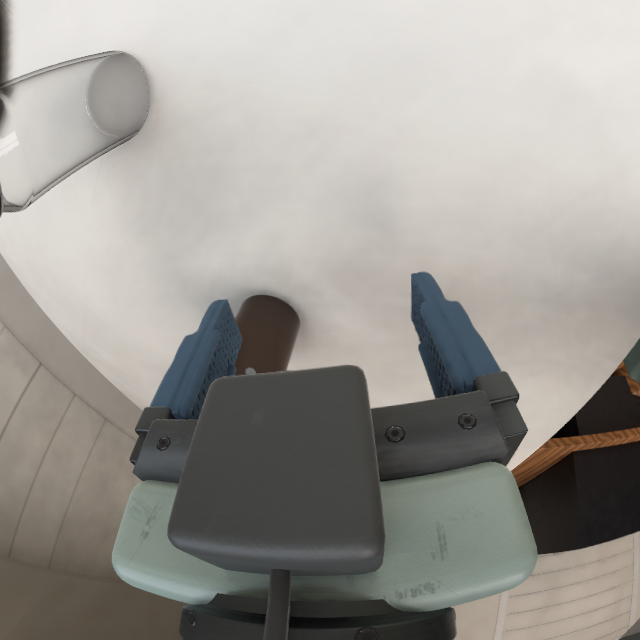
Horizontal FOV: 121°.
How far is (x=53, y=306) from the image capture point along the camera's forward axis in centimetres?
36.8

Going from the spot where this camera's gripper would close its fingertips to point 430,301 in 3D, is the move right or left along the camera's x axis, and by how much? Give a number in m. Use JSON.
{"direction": "right", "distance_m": 0.046}

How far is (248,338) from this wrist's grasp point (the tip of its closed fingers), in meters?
0.081

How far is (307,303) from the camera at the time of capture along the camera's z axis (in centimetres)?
24.9

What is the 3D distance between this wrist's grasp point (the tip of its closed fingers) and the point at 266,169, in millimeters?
92

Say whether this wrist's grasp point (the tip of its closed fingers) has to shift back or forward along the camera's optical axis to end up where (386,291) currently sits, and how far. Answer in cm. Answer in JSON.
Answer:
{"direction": "forward", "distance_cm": 6.4}

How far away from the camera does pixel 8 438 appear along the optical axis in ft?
1.426

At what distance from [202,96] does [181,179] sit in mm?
63

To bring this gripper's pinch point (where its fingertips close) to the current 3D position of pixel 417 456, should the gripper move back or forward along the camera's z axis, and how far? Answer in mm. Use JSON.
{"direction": "back", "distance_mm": 99}

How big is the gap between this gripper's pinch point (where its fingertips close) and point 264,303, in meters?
0.093

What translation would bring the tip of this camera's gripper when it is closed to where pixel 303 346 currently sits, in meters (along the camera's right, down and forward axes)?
(-0.017, 0.032, 0.137)

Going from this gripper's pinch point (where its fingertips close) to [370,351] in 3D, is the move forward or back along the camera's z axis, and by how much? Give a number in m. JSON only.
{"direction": "forward", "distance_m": 0.122}

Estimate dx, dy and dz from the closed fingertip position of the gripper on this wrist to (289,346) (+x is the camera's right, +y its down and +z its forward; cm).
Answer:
(-2.4, 2.7, 7.9)

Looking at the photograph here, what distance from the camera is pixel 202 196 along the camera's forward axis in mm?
189

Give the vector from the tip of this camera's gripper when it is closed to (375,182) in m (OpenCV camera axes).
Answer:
(0.032, -0.073, 0.004)

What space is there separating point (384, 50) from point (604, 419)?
1600mm

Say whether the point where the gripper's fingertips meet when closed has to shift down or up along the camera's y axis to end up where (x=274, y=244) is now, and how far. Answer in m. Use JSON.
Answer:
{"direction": "up", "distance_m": 0.047}

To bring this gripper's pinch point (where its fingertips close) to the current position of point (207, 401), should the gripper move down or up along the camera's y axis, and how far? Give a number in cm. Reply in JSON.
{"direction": "down", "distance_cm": 2.2}

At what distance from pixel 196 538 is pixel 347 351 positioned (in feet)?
0.849

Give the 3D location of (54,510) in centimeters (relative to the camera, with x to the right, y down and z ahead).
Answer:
(-77.3, 55.5, 51.6)
